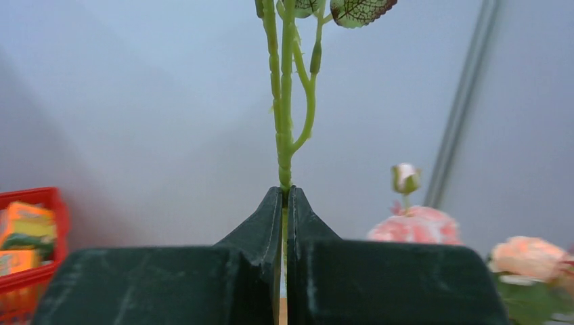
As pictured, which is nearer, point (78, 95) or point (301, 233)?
point (301, 233)

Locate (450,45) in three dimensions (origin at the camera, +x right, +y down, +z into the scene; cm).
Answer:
(33.4, -23.1, 57.7)

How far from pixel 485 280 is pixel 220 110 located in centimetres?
62.9

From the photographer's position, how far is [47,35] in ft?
1.939

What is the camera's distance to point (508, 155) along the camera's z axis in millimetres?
466

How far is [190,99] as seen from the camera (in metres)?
0.623

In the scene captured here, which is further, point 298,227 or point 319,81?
point 319,81

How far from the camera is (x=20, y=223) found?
0.537 metres

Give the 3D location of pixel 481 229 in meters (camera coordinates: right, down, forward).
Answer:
(0.350, 0.121, 0.510)

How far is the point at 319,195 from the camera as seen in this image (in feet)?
2.238

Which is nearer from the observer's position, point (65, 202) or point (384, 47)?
point (384, 47)

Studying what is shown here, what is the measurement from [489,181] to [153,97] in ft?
2.216

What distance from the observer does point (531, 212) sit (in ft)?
1.355

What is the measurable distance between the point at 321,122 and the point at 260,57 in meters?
0.186

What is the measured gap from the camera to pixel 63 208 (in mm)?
587

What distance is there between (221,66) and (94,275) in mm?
618

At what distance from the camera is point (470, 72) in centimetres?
56.9
